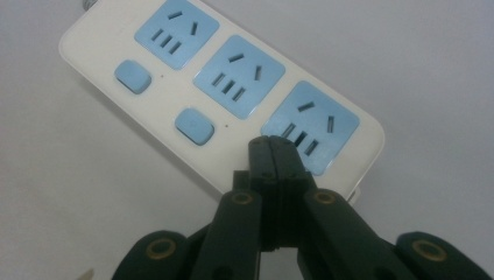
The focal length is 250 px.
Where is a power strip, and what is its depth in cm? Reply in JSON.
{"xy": [227, 99], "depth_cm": 12.0}
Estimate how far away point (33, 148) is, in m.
0.15
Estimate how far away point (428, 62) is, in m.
0.15
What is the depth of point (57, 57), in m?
0.16
